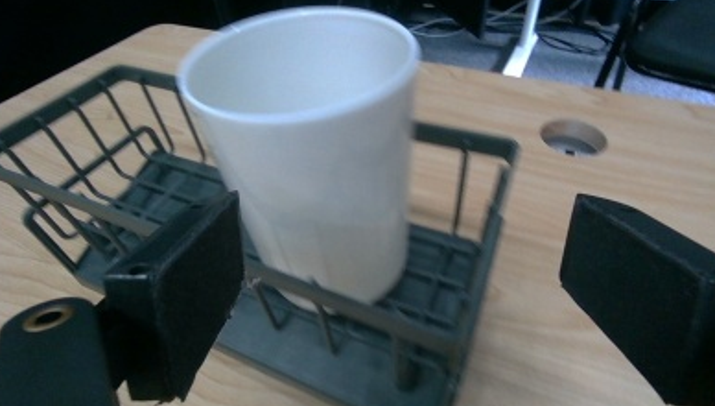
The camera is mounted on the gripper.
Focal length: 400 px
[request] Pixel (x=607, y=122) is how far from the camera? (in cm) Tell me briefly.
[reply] 33.2 cm, roughly.
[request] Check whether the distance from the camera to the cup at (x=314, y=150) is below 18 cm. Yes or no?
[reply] Yes
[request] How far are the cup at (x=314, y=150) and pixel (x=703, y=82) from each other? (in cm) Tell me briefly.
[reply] Close to 94.6 cm.
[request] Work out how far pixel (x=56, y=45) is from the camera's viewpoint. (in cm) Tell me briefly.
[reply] Looks like 97.4 cm.
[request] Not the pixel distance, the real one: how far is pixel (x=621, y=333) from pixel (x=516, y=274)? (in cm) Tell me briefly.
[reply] Around 16.1 cm, point to point.
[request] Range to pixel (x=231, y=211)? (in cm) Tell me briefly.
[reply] 8.6 cm, roughly.
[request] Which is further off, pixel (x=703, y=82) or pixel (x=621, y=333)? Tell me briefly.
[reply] Looks like pixel (x=703, y=82).
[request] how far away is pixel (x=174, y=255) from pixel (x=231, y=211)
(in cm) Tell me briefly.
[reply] roughly 2.1 cm
